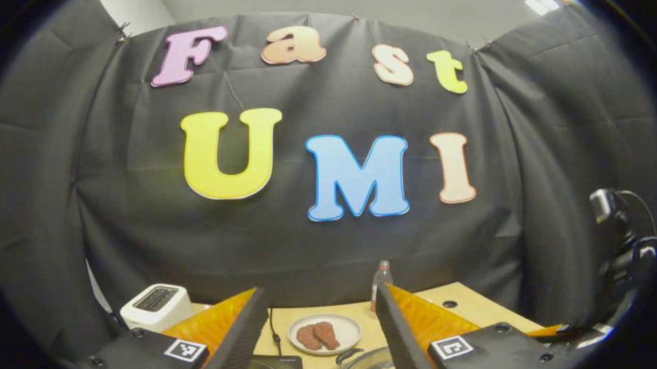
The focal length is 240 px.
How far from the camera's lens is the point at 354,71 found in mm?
901

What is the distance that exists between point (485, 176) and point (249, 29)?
55.49 inches

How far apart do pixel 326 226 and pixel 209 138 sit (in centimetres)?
53.7

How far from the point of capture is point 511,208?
33.53 inches

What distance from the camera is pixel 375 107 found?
875mm

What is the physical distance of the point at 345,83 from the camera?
877 millimetres

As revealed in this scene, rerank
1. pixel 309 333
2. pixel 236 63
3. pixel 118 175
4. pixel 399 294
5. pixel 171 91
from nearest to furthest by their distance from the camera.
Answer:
pixel 399 294
pixel 309 333
pixel 118 175
pixel 171 91
pixel 236 63

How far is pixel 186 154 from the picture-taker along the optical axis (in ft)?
2.27

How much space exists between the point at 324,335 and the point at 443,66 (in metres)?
1.49

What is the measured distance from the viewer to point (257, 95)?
79.8 centimetres

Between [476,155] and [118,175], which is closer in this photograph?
[118,175]

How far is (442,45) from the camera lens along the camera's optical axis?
1091 mm

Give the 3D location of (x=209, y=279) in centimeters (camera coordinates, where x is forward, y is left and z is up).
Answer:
(69.1, 42.2, -38.9)

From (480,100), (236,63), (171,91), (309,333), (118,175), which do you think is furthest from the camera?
(480,100)

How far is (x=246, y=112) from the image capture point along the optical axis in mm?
758

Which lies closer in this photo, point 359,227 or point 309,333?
point 309,333

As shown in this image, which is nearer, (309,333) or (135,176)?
(309,333)

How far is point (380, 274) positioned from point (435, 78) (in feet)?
3.48

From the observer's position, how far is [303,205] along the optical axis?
77.7cm

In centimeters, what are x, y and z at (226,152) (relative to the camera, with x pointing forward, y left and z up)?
(74.0, 35.0, 12.5)

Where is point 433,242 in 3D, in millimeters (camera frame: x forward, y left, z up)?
(822, -417, -255)

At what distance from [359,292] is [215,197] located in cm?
65.3

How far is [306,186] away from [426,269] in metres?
0.61
